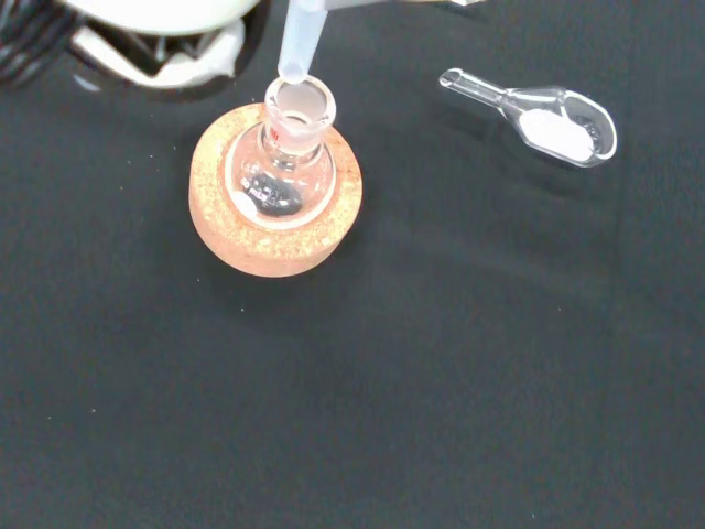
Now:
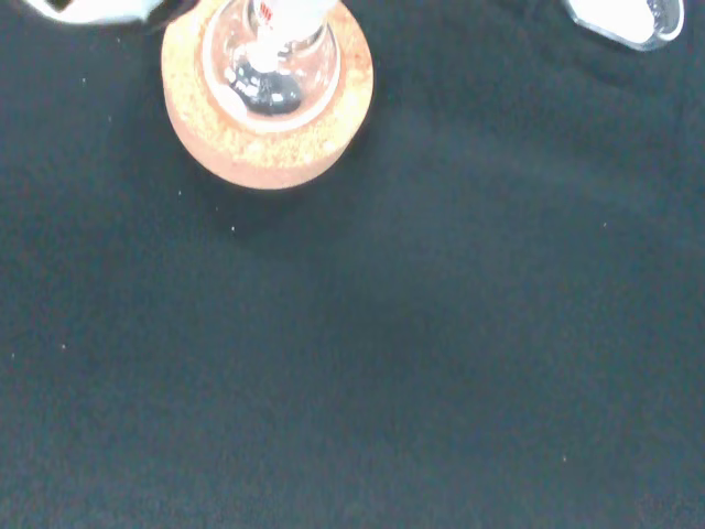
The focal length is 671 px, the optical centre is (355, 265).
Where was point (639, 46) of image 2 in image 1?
[581, 164]
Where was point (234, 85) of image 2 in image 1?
[248, 191]
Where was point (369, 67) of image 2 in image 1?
[359, 179]
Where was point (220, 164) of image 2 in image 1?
[235, 256]
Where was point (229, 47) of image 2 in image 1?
[246, 163]
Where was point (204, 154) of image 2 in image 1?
[221, 248]
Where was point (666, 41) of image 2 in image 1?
[604, 159]
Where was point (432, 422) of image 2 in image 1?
[413, 483]
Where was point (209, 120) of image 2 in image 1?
[227, 220]
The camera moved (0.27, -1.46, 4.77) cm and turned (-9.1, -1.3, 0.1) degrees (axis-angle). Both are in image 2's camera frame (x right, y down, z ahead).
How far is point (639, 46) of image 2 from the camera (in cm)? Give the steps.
Match in image 1: (581, 164)
Lens distortion: small
Corrected for the turn = (581, 164) rotated by (9.1, 1.3, -0.1) degrees = (607, 50)
Parallax in x = 607 - 639 = -32 px
Pixels from centre = 607 - 355 = 252 px
Depth = (focal length * move right - pixels from centre * move ahead) / parallax = (671 * 0.27 - 252 * 4.77) / (-32) = (181.17 - 1202.04) / (-32) = -1020.87 / (-32) = 31.9 cm
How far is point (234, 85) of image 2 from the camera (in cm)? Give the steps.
Match in image 1: (248, 191)
Lens distortion: small
Corrected for the turn = (248, 191) rotated by (9.1, 1.3, -0.1) degrees = (260, 81)
Parallax in x = 260 - 234 = 26 px
Pixels from centre = 260 - 355 = -95 px
Depth = (focal length * move right - pixels from centre * move ahead) / parallax = (671 * 0.27 - (-95) * 4.77) / 26 = (181.17 - (-453.15)) / 26 = 634.32 / 26 = 24.4 cm
